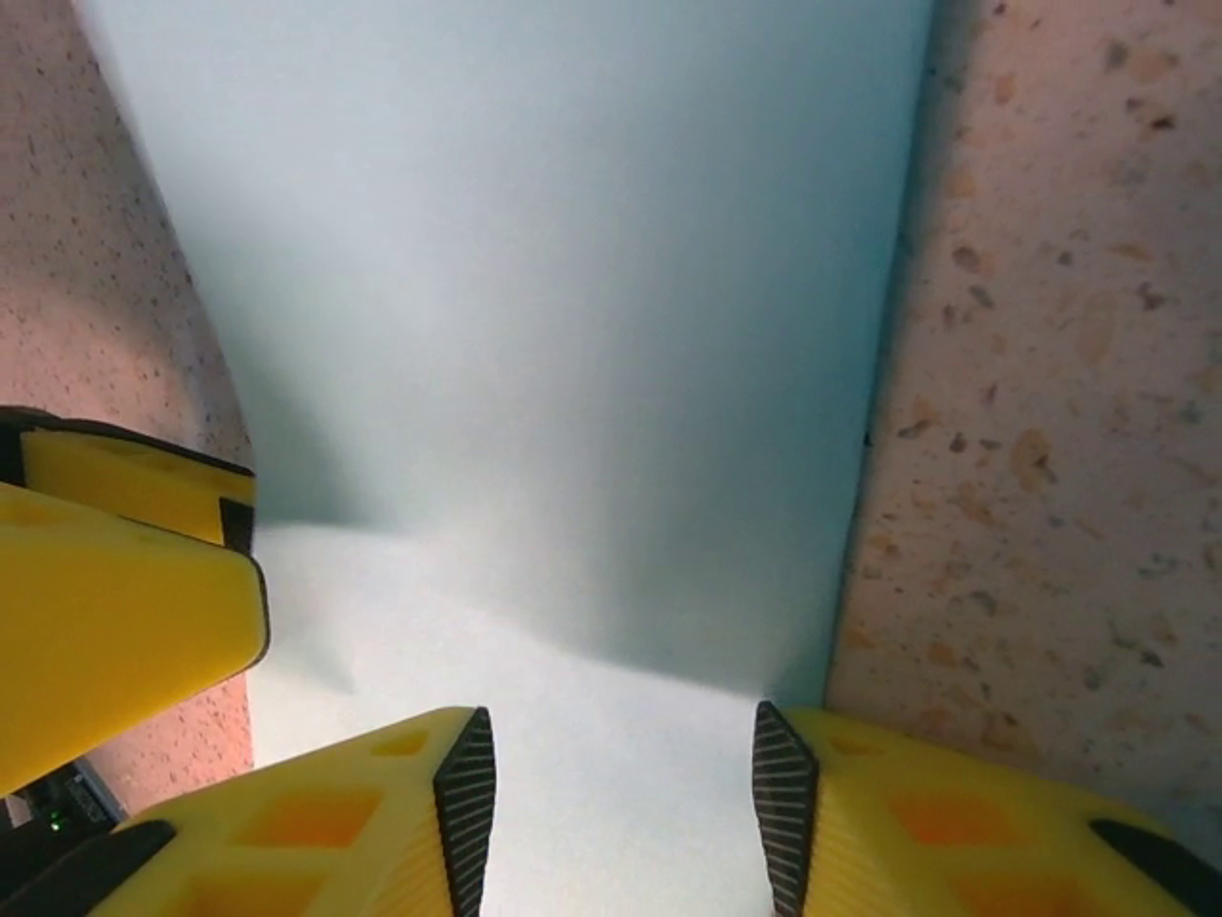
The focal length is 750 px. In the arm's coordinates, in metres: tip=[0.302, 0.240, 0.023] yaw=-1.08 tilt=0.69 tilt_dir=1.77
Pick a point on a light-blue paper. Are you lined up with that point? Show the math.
Light-blue paper: pixel (541, 262)
Spot straight below the gripper: (689, 692)
Gap right in the image ~ -0.024 m
Gap up in the image ~ 0.058 m
Image right, in the arm's axes = (cos(yaw), sin(yaw)) = (cos(-1.08), sin(-1.08)) = (0.471, -0.882)
Image up, in the arm's axes = (-sin(yaw), cos(yaw)) = (0.882, 0.471)
Move = gap right * image right + gap up * image up = -0.024 * (0.471, -0.882) + 0.058 * (0.882, 0.471) = (0.040, 0.048) m
New position = tip + move = (0.302, 0.240) + (0.040, 0.048) = (0.342, 0.288) m
Distance to move = sqrt(0.040**2 + 0.048**2) = 0.062 m
Lined up (within 0.02 m)? 0.062 >= 0.02, so no
